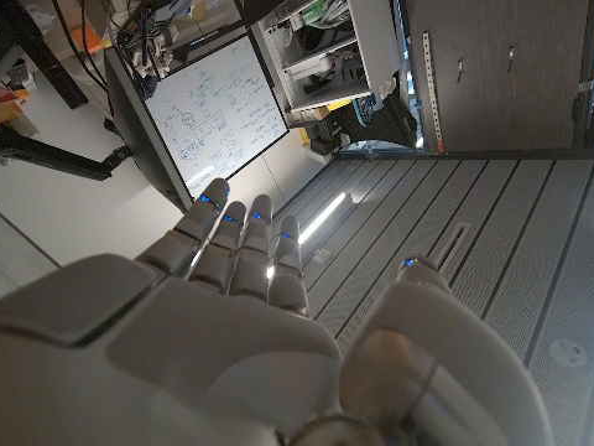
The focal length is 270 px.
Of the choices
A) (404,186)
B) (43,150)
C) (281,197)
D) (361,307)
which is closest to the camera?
(43,150)

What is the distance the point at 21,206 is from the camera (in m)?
1.766

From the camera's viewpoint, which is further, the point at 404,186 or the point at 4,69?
the point at 404,186

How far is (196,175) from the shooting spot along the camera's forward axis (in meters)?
2.105

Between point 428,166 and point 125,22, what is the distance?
7.860 feet

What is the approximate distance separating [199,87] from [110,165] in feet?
4.607

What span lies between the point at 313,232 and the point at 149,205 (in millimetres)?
1329

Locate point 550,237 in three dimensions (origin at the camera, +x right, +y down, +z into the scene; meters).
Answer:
(1.430, 0.075, 1.508)

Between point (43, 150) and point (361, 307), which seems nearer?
point (43, 150)

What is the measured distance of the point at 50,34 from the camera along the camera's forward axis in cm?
75.7

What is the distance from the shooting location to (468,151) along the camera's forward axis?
2325mm

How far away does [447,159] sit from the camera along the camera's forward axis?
8.007 feet

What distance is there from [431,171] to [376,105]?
2.416 feet

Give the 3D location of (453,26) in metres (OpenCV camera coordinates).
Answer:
(1.070, -1.234, 1.870)

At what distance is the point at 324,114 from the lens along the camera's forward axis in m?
2.510

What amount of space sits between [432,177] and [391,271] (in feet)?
3.351

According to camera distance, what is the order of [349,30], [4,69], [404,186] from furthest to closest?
[404,186]
[349,30]
[4,69]

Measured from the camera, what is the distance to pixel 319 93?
8.082 ft

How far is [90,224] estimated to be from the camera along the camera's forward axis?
1.995 metres

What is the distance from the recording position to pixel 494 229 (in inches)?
66.40

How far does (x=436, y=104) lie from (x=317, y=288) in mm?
1698

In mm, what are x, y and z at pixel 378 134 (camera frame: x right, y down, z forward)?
(776, -776, 2608)

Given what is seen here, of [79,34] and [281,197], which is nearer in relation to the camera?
[79,34]
